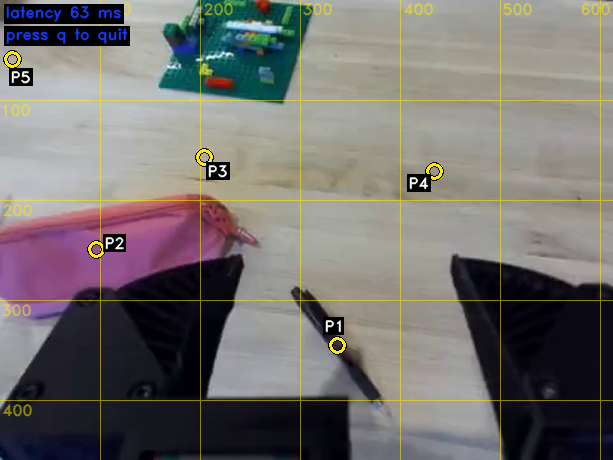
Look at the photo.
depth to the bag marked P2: 427 mm
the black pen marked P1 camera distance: 428 mm
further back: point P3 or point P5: point P5
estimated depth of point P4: 494 mm
